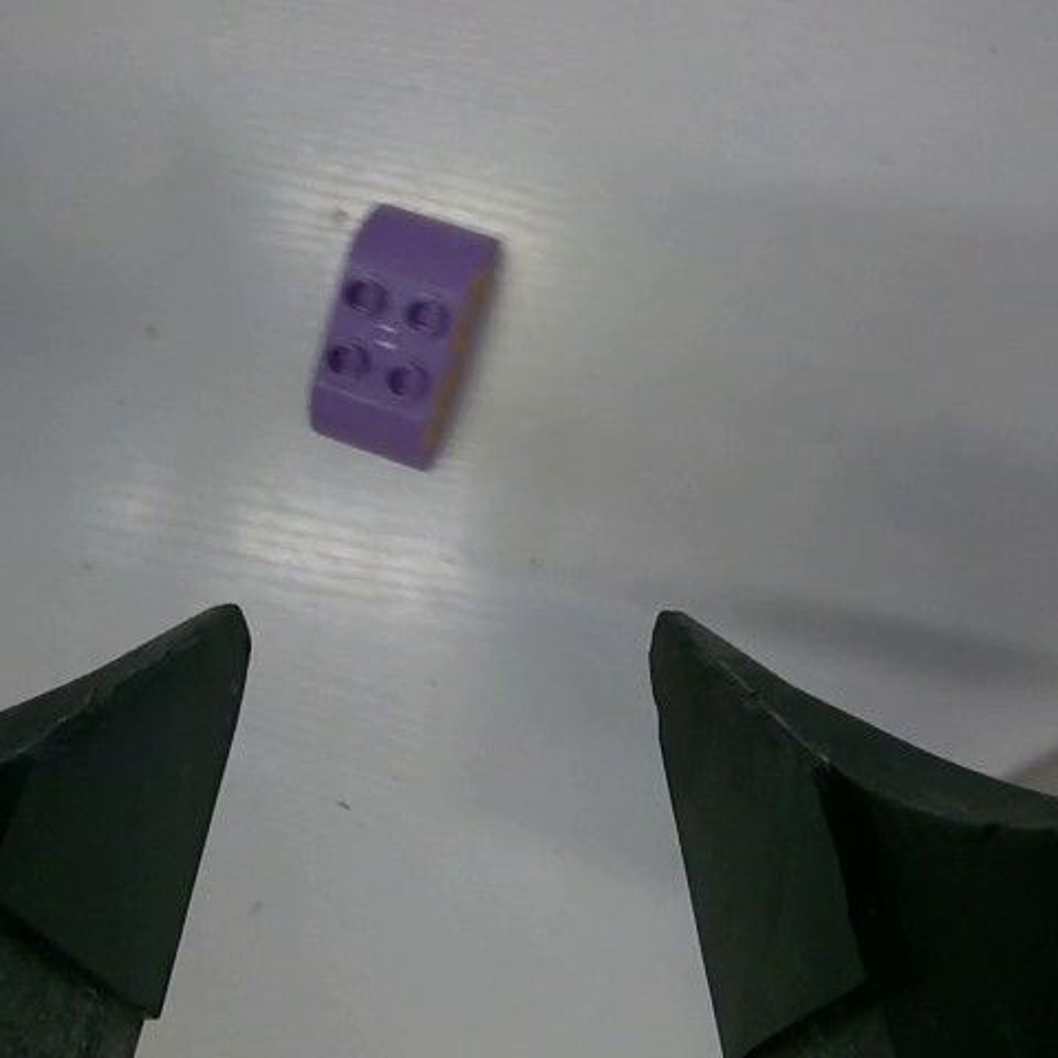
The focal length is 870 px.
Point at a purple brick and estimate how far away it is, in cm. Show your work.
Position in the image: (417, 276)
Endpoints: (361, 449), (434, 220)
Size in the image = √((434 - 361)² + (449 - 220)²) = 240 px
Actual size ≈ 6.0 cm
Distance from the camera = focal length × actual size / size in the image = 870 × 6.0 / 240 = 21.8 cm
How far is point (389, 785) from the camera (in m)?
0.25
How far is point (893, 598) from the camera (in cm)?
21.7
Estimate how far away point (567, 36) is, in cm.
20.8
